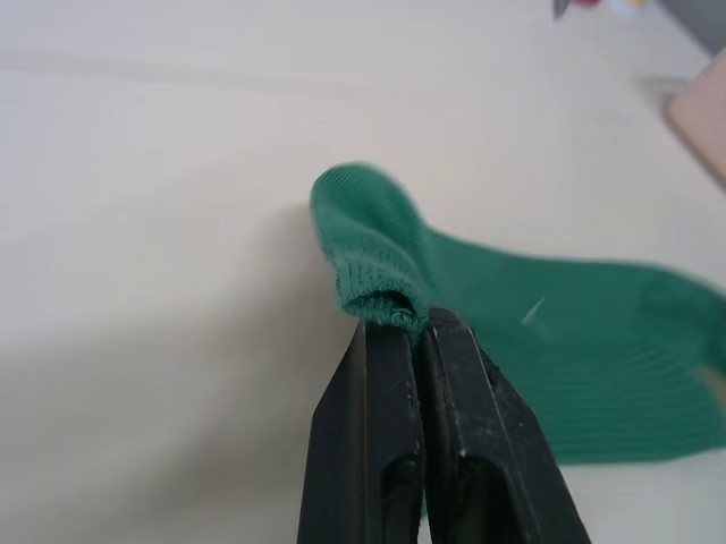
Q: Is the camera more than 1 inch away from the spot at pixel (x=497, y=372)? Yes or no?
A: Yes
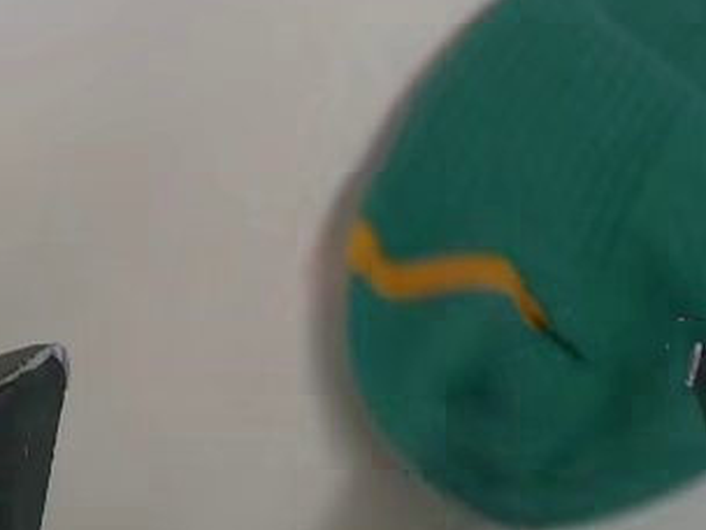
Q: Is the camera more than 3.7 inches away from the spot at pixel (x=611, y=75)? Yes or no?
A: Yes
